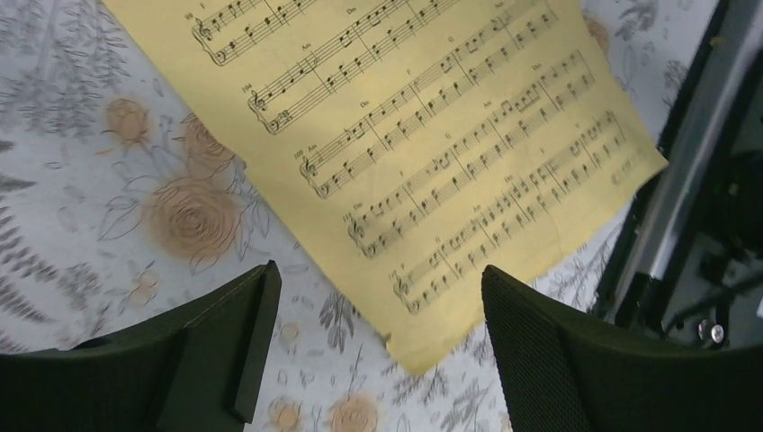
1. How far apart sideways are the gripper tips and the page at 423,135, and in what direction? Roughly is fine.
Right 1 inch
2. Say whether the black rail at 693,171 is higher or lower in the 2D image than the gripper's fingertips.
Higher
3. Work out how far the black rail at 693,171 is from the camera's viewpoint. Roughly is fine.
Approximately 10 inches
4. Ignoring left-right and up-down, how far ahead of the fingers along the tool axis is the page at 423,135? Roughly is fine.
Approximately 4 inches
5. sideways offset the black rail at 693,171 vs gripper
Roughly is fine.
Right 8 inches
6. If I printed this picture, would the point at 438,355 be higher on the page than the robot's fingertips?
No
